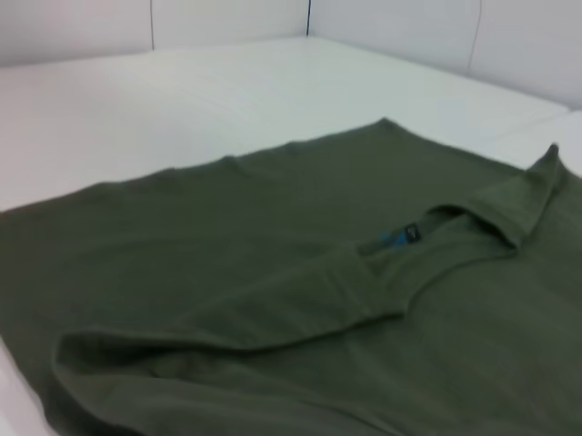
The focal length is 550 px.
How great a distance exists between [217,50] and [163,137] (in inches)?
17.65

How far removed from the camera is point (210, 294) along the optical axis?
0.373 meters

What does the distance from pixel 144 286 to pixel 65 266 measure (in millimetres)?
63

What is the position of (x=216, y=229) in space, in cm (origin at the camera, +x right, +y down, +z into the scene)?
(-5.6, 0.6, 45.4)

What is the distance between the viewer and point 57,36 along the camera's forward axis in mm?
867

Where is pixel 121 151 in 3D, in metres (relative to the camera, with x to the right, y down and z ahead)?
(-0.171, -0.074, 0.585)

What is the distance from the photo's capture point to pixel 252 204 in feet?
1.629

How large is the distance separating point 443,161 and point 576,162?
0.537 feet

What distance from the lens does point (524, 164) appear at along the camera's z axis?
0.629 m

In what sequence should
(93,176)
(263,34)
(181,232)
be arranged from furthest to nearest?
(263,34)
(93,176)
(181,232)

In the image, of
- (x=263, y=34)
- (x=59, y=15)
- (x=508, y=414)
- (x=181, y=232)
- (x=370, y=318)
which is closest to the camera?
(x=508, y=414)

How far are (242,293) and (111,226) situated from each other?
0.461 ft

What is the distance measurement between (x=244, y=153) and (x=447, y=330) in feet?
1.057

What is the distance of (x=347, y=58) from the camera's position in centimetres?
105.6

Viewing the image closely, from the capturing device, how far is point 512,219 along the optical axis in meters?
0.502

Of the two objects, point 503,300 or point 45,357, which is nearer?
point 45,357

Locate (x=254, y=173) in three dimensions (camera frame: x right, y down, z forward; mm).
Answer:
(-31, -48, 558)

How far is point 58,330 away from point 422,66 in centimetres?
88.7

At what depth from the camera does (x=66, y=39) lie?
0.878 m

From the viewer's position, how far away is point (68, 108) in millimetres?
695

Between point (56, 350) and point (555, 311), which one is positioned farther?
point (555, 311)

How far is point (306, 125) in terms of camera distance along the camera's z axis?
0.701m

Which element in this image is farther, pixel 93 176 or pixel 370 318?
pixel 93 176
